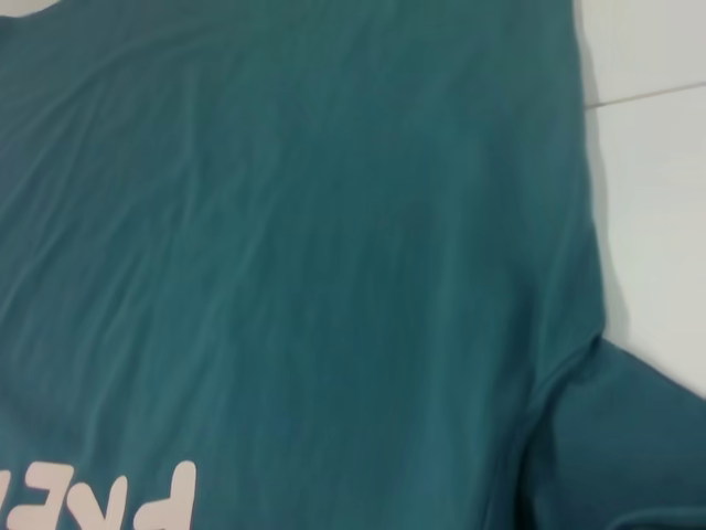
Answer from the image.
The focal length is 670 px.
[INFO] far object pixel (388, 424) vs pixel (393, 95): Pixel (393, 95)
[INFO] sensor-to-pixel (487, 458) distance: 23 cm
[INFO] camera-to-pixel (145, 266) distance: 38 cm
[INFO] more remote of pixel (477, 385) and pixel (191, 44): Pixel (191, 44)
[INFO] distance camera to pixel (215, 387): 31 cm
